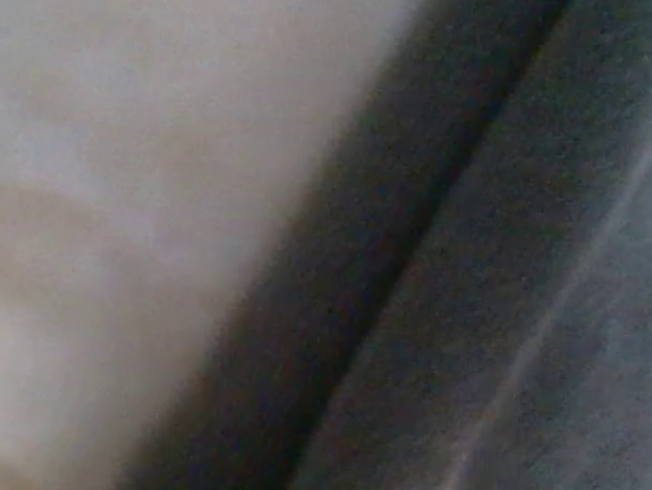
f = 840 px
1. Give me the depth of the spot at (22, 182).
6.9 centimeters
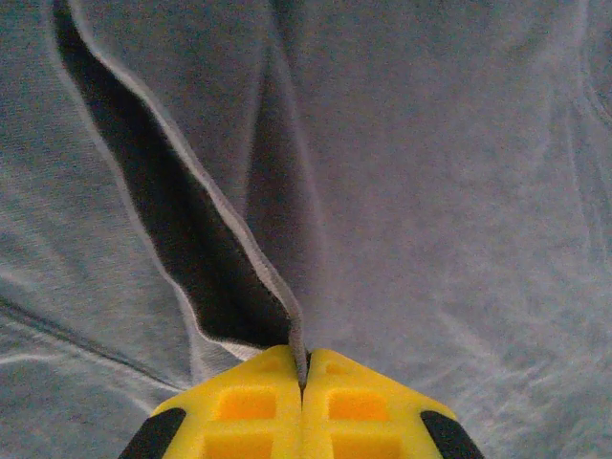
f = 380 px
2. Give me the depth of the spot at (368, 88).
15.5 centimeters
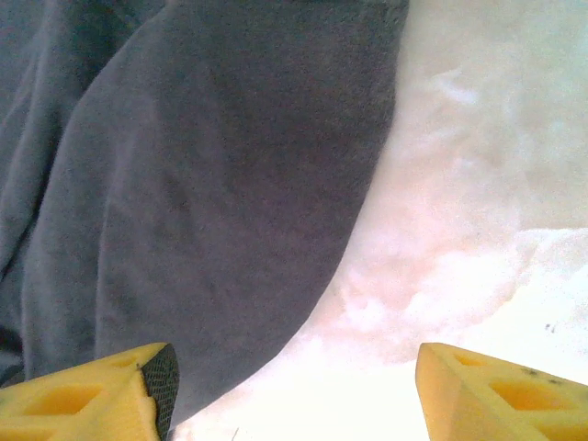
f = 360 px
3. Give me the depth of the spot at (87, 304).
18.7 centimeters
